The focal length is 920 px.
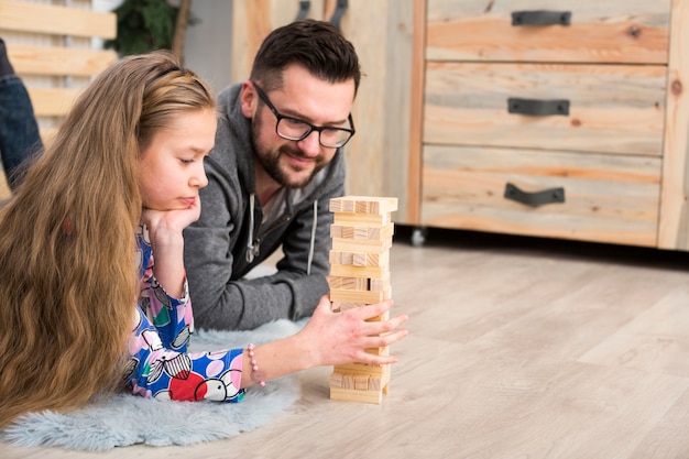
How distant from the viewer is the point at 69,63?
2744mm

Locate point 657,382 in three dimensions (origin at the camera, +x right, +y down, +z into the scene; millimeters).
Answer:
(481, 235, 1418)

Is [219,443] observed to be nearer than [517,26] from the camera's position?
Yes

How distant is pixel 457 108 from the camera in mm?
2547

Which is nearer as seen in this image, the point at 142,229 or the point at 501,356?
the point at 142,229

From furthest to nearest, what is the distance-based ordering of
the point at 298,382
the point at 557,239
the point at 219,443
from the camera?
the point at 557,239 > the point at 298,382 > the point at 219,443

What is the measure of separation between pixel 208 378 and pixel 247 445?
0.13 m

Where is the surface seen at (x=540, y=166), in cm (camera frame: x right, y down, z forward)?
(52, -17, 246)

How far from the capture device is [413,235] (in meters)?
2.67

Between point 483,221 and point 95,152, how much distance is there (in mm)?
1524

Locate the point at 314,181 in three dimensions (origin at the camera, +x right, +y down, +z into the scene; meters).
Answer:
(-0.06, -0.09, 1.68)

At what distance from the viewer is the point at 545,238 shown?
2803mm

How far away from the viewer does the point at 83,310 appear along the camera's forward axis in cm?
116

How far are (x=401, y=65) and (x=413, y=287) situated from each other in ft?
2.57

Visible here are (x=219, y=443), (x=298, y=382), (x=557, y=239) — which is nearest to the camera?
(x=219, y=443)

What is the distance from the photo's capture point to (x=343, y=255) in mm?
1251

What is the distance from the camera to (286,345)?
1.22 m

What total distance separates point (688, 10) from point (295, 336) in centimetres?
152

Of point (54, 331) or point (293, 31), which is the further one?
point (293, 31)

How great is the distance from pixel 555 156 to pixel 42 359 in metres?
1.62

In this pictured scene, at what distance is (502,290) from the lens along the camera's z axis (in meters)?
2.09

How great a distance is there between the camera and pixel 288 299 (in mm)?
1668

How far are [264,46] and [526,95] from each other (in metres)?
1.08
